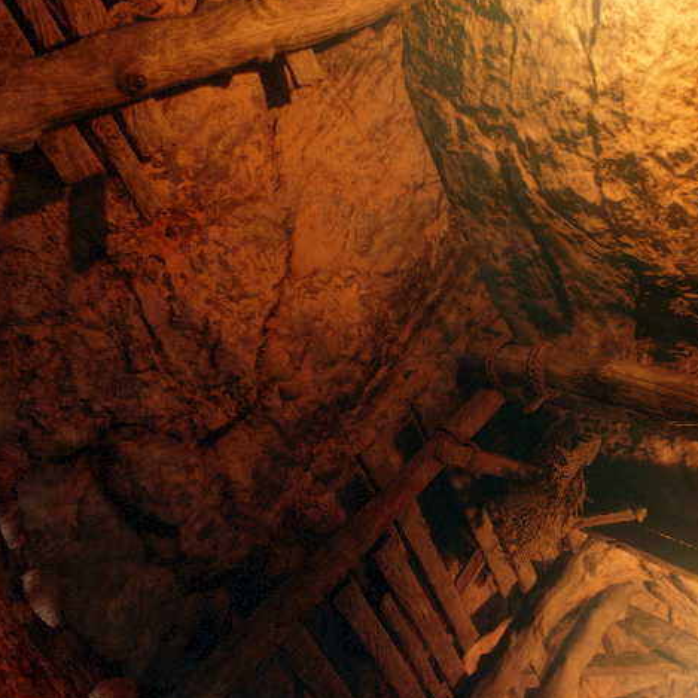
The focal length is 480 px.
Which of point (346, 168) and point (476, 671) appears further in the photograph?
point (476, 671)

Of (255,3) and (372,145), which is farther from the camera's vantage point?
(372,145)

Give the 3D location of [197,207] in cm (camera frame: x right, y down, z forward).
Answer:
(-115, -109, 355)

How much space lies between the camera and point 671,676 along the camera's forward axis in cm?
637

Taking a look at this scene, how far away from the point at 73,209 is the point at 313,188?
195 cm

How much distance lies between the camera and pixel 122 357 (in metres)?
3.51

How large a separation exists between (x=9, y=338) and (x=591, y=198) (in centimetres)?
427

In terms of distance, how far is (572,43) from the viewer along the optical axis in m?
3.14

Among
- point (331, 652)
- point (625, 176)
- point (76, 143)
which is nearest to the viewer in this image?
point (76, 143)

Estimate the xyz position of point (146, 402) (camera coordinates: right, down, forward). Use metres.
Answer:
(-1.52, 0.38, 3.63)

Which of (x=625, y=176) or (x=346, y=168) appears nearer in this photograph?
(x=625, y=176)

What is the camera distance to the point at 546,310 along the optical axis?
4827 millimetres

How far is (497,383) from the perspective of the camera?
4646 mm

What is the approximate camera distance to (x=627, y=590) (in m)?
6.35

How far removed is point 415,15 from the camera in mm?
3864

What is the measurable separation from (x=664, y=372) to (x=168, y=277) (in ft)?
12.1

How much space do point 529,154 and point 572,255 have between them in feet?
3.22

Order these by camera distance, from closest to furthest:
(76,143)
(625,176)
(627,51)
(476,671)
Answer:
(76,143), (627,51), (625,176), (476,671)

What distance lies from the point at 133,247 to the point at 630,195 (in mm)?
3613

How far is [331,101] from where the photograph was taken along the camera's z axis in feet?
13.6

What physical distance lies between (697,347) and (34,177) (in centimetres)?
490

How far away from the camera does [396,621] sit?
15.0 feet

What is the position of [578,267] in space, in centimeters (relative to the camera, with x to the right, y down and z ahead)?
(206, -75, 422)
